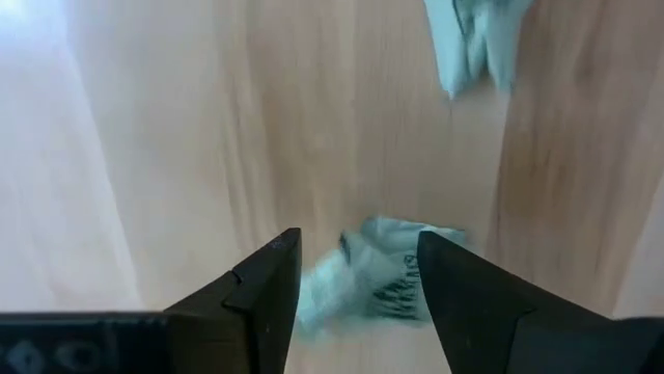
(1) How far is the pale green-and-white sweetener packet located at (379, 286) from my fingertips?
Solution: 0.013 meters
